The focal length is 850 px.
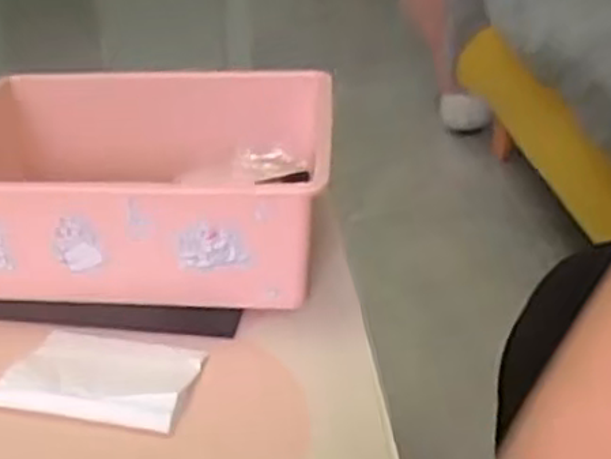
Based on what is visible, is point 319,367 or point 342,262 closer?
point 319,367

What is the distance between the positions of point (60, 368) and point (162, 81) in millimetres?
311

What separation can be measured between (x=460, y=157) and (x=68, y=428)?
1.358 m

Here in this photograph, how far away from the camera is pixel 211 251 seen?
0.609 meters

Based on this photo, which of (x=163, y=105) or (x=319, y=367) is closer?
(x=319, y=367)

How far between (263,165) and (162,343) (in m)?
0.244

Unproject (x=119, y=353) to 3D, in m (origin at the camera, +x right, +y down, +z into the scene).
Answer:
(-0.134, 0.089, 0.599)

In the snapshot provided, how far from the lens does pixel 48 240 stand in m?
0.606

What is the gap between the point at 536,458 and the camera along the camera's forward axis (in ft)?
1.042

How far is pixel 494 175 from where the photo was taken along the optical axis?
5.534 feet

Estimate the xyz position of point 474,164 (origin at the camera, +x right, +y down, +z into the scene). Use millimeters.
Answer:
(319, -125, 1741)

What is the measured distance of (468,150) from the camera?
5.942 feet

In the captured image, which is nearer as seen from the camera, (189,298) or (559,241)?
(189,298)

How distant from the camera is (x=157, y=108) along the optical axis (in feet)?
2.520

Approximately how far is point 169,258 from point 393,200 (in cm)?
97.1

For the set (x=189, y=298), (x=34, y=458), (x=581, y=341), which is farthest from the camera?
(x=189, y=298)

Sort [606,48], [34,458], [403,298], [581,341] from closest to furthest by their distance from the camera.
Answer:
1. [581,341]
2. [34,458]
3. [606,48]
4. [403,298]

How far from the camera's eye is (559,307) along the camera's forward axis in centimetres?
50.7

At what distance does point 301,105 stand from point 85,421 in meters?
0.359

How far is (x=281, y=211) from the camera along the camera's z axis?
0.582m

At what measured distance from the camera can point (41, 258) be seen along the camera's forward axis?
24.28 inches

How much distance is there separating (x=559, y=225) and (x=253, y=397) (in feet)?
3.742

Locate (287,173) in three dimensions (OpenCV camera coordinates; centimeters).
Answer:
(-1.9, -5.1, 80.0)
